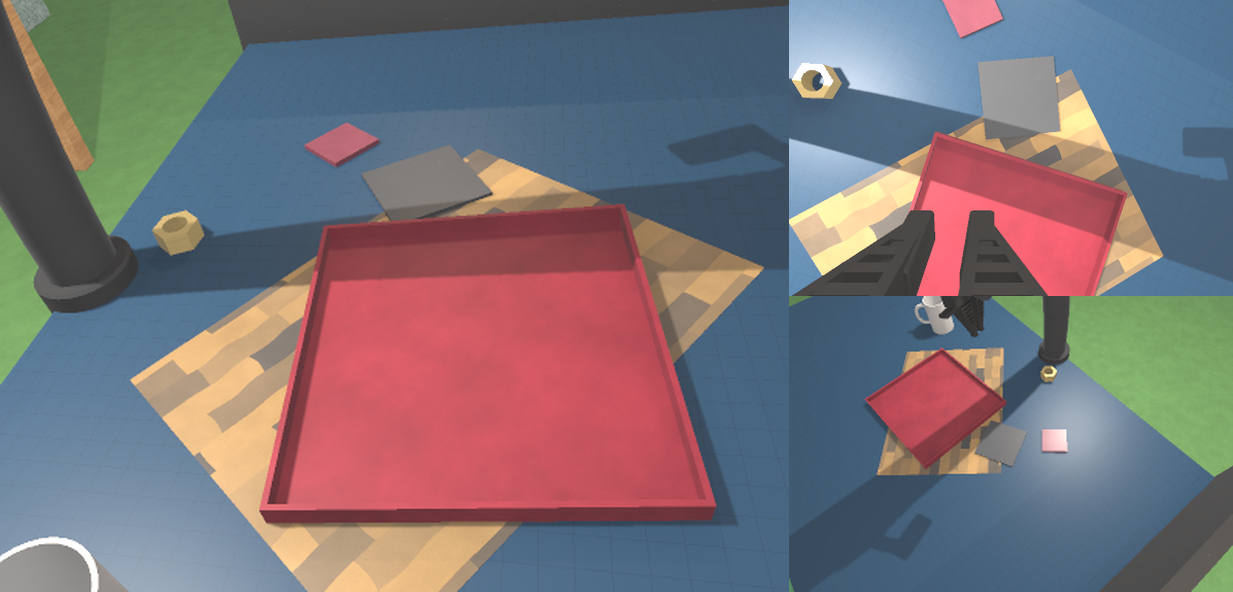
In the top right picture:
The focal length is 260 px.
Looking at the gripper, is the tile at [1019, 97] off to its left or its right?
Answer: It's right for the tile at [1019, 97].
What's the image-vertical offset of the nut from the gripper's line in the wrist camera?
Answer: Roughly 3.2 centimeters up.
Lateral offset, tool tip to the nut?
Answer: Maybe 20.8 centimeters left.
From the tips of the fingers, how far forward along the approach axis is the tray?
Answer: Around 23.3 centimeters forward.
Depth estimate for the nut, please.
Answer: Its depth is about 31.0 centimeters.
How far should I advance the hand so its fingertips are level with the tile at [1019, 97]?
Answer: The tile at [1019, 97]: 26.5 centimeters.
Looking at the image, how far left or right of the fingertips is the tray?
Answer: 5.8 centimeters right.
